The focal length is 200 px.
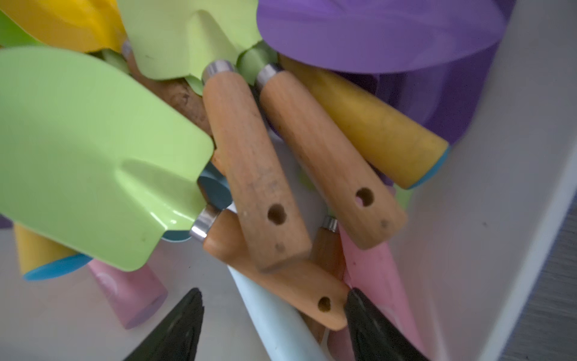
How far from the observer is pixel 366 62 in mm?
79

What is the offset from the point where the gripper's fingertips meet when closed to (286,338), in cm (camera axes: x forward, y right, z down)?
(0.2, 0.4, 2.0)

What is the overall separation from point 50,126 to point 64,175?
0.018m

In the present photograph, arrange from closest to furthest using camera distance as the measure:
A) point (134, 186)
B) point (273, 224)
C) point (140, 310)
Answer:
point (273, 224)
point (134, 186)
point (140, 310)

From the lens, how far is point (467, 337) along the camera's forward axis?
86 mm

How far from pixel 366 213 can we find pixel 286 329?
0.068m

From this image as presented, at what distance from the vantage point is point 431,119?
118mm

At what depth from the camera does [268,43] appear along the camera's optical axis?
0.281 ft

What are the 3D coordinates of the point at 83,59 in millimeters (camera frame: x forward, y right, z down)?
(78, -75, -44)

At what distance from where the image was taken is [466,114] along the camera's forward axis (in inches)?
4.22

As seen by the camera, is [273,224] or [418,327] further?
[418,327]

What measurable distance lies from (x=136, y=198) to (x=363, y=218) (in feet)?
0.320

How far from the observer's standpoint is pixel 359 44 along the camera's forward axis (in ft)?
0.264

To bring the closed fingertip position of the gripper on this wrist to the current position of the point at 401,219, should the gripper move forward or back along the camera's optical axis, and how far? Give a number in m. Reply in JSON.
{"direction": "back", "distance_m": 0.023}

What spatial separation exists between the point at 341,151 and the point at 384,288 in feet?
0.215

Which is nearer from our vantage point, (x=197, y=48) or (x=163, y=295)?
(x=197, y=48)

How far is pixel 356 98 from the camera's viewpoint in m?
0.092

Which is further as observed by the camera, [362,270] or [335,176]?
[362,270]

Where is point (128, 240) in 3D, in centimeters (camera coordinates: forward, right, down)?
(9.1, -6.7, 2.4)

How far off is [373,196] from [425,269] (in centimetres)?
7.4

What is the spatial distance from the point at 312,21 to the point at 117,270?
0.508 feet

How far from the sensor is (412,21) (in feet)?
0.262

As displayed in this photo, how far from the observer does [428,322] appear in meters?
0.102

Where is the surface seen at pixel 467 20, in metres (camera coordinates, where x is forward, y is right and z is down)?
(0.077, 0.073, -0.058)

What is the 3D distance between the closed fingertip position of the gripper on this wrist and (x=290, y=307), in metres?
0.014

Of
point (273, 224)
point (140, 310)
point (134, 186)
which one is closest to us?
point (273, 224)

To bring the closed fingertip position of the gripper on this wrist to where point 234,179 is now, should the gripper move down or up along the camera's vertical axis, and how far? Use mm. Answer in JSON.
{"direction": "up", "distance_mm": 52}
